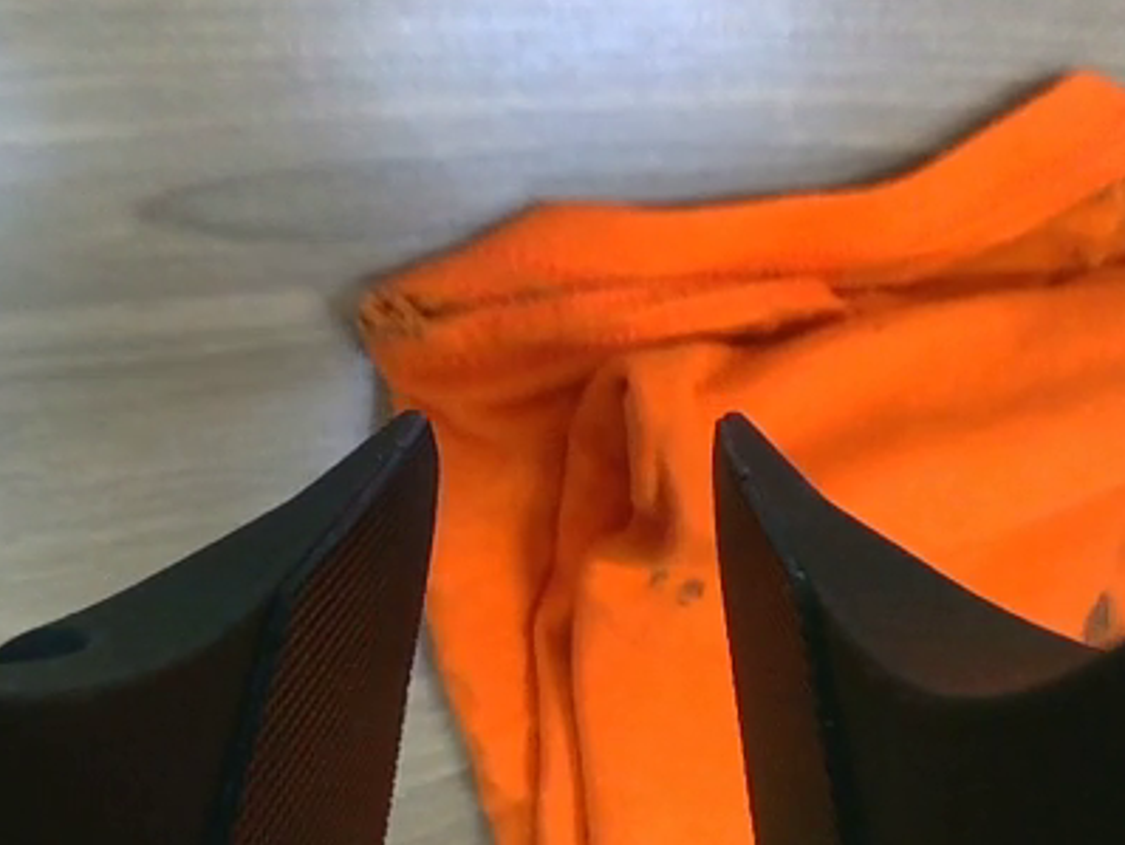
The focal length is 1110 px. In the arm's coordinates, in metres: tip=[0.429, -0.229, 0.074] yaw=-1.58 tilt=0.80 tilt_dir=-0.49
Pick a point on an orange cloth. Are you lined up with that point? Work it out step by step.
Orange cloth: pixel (1075, 357)
Going straight down, the gripper lands at: (479, 376)
Error right in the image ≈ 0.110 m
Error up in the image ≈ -0.004 m
Image right, in the arm's axes = (cos(yaw), sin(yaw)) = (cos(-1.58), sin(-1.58)) = (-0.009, -1.000)
Image up, in the arm's axes = (-sin(yaw), cos(yaw)) = (1.000, -0.009)
Move = error right × image right + error up × image up = 0.110 × (-0.009, -1.000) + (-0.004) × (1.000, -0.009) = (-0.005, -0.110) m
Target = tip + move = (0.429, -0.229) + (-0.005, -0.110) = (0.424, -0.339) m
Length of the move = √((-0.005)² + (-0.110)²) = 0.110 m
Lined up (within 0.02 m)? 0.110 ≥ 0.02, so no
